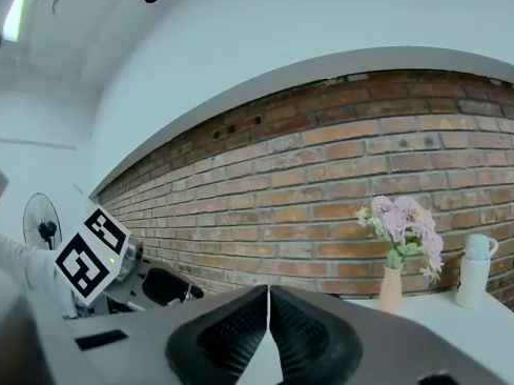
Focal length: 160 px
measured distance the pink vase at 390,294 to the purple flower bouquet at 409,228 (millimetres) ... 197
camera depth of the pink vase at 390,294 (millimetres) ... 308
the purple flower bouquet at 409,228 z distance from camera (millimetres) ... 234
